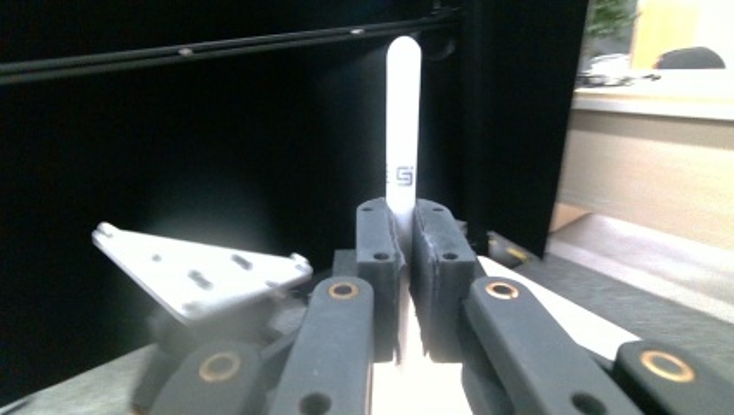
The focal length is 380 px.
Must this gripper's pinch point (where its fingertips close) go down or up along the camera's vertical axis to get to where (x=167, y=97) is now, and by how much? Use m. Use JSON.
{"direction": "up", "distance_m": 0.302}

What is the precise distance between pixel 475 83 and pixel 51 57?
1.316 metres

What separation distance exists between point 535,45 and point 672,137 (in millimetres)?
566

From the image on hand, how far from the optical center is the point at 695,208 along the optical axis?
4.199ft

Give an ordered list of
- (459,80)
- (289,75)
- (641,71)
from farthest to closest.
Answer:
(641,71) > (459,80) > (289,75)

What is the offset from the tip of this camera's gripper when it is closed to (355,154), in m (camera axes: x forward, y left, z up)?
(1.300, 0.047, 0.199)

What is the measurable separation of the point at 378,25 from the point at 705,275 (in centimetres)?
162.1

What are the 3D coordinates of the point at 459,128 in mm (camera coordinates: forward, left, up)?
(1655, -412, 341)

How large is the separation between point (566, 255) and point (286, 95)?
1446mm

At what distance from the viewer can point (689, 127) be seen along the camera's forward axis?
48.10 inches

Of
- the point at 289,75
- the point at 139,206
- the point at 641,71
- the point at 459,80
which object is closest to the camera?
the point at 139,206

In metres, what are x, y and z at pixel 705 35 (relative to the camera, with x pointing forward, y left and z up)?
(3.423, -3.101, 1.562)

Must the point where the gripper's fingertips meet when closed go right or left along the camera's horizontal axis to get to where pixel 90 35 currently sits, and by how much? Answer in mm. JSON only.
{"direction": "left", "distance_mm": 667}

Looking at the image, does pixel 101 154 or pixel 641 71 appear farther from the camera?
pixel 641 71

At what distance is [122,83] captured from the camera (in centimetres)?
95.4

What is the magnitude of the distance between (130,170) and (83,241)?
23.7 centimetres

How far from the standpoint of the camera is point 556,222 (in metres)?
1.964

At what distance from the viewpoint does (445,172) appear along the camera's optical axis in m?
1.715

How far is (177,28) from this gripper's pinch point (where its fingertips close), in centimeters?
110.4

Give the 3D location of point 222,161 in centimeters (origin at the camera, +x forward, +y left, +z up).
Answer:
(116.3, 44.5, 13.8)

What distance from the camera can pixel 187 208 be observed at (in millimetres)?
1156

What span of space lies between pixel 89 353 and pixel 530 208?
5.188ft

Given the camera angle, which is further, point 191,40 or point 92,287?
point 92,287

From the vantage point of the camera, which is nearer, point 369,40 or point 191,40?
point 191,40

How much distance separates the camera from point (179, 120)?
3.467 feet

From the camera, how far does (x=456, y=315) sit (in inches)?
3.04

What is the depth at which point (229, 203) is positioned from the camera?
1.221m
